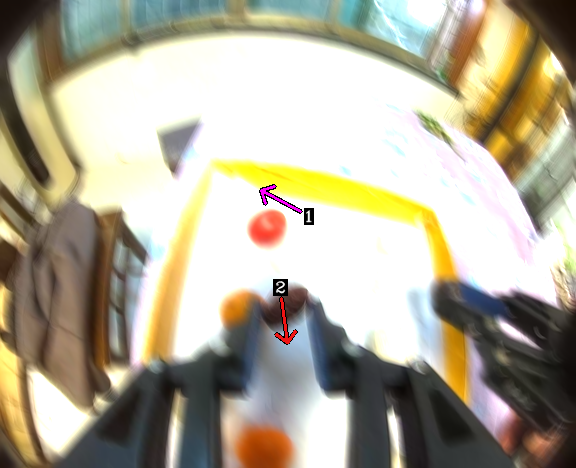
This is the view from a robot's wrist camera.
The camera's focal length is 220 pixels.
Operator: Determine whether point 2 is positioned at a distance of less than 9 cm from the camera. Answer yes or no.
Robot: no
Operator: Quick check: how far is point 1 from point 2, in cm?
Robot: 12.7 cm
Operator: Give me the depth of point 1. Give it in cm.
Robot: 19.0 cm
